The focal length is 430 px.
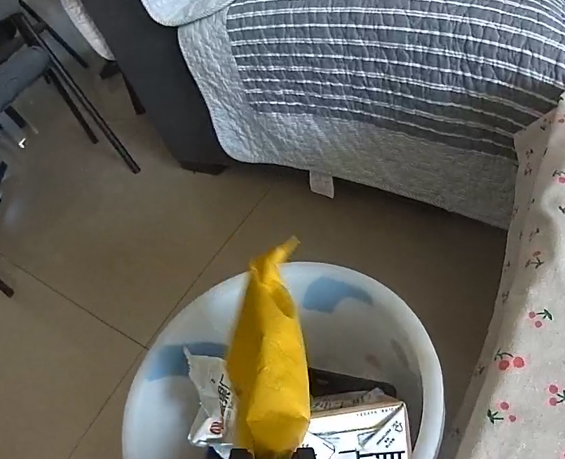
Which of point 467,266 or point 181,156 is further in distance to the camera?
point 181,156

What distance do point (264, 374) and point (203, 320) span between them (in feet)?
0.549

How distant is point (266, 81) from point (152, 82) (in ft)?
0.934

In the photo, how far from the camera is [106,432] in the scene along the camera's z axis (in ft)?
1.865

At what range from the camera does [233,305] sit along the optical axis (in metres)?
0.285

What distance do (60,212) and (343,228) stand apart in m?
0.786

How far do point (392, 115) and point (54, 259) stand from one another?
2.664ft

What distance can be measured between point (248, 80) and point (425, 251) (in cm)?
36.2

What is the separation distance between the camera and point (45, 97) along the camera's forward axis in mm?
2078

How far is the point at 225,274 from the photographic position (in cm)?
71.8

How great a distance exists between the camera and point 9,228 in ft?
3.762

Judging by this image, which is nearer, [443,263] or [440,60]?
[440,60]

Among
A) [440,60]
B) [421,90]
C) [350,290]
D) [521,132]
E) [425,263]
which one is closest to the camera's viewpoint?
[350,290]

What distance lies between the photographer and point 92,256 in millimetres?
880

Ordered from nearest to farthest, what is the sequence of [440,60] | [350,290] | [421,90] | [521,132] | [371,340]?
[350,290] < [371,340] < [521,132] < [440,60] < [421,90]

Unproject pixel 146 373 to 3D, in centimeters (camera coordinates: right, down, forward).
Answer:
(-8.6, 8.8, 25.0)

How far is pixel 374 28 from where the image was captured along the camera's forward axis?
44.8cm

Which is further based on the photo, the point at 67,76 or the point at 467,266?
the point at 67,76

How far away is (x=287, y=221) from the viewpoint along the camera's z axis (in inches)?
29.89

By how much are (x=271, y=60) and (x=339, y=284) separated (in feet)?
1.322

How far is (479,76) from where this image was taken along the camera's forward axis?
1.325ft

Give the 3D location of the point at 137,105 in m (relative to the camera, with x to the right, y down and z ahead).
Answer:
(-0.451, -0.423, 1.312)

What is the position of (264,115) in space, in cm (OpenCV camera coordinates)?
(-2.6, -17.4, 64.2)
